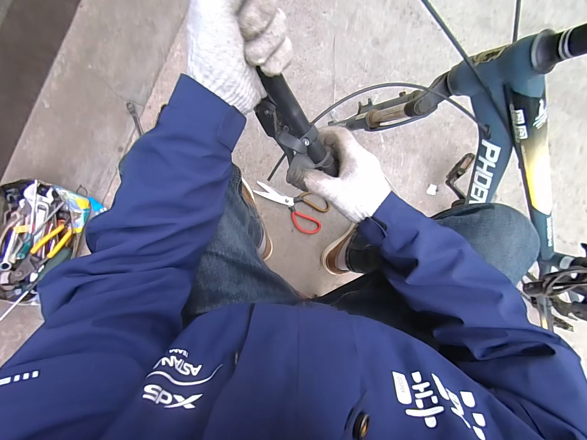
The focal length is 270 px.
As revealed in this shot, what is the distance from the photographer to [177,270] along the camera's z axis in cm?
29.1

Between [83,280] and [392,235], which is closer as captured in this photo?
[83,280]

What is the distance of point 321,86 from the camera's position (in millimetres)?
834

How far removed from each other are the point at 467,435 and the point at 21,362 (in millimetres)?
331

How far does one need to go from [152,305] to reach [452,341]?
1.121 ft

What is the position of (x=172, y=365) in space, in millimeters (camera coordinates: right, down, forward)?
(-92, 111, 209)

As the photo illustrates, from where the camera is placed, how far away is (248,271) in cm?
41.7

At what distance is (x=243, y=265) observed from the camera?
39.6cm

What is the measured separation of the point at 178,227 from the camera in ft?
0.920

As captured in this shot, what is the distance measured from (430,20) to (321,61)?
383mm

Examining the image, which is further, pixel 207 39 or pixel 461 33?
pixel 461 33

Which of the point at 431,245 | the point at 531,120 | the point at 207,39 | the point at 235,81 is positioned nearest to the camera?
the point at 207,39

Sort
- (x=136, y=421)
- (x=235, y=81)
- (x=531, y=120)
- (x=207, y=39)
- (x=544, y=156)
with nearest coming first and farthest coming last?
1. (x=136, y=421)
2. (x=207, y=39)
3. (x=235, y=81)
4. (x=531, y=120)
5. (x=544, y=156)

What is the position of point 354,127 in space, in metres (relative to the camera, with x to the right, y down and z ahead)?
(0.146, -0.221, 0.650)

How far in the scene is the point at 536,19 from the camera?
917mm

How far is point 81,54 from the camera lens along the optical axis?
2.431ft

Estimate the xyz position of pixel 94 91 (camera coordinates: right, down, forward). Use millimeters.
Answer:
(-547, -355, 748)

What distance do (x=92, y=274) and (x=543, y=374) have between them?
442 millimetres

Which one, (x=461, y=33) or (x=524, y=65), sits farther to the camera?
(x=461, y=33)

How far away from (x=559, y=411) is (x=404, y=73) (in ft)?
2.943

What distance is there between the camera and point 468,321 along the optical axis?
12.24 inches

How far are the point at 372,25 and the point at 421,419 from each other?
100.1 cm

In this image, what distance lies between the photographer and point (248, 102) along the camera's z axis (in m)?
0.275
